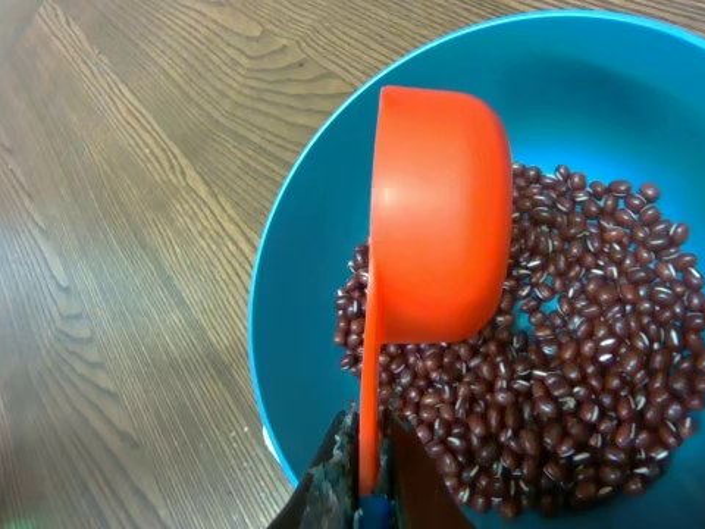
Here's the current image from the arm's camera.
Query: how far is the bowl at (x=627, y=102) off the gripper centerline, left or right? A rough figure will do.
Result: right: 0.08 metres
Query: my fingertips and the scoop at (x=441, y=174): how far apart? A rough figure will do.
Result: 0.05 metres
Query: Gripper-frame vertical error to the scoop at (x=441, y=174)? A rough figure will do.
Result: up: 0.05 metres
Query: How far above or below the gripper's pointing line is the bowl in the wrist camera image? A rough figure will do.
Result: up: 0.05 metres
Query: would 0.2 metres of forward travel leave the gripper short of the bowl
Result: no
